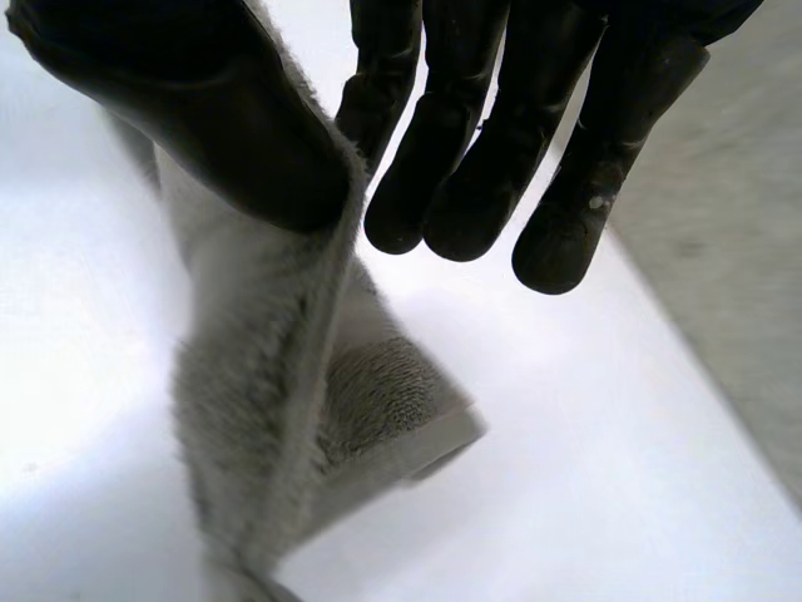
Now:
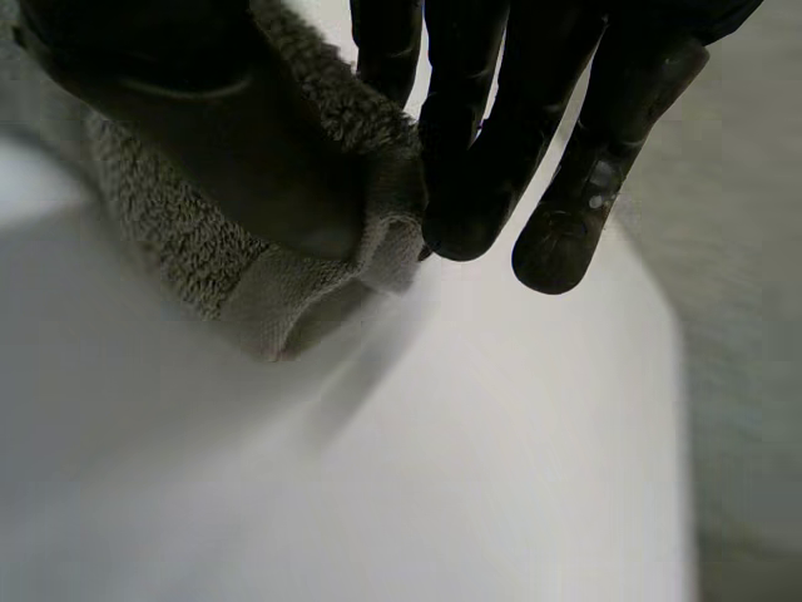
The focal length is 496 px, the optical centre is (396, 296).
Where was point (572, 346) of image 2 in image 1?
out of view
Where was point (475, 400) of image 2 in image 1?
out of view
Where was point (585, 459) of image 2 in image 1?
out of view
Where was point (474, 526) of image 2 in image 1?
out of view
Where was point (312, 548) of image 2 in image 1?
out of view
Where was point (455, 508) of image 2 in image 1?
out of view
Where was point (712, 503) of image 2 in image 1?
out of view
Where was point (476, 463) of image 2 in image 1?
out of view
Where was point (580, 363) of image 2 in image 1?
out of view
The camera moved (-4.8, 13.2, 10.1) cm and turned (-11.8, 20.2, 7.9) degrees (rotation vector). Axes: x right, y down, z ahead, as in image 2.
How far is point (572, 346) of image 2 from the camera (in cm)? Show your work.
Same point in image 1: out of view, so can't triangulate
Depth by eye ≈ 39.9 cm
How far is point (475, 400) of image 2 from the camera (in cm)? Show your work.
Same point in image 1: out of view, so can't triangulate
Depth by eye ≈ 28.4 cm
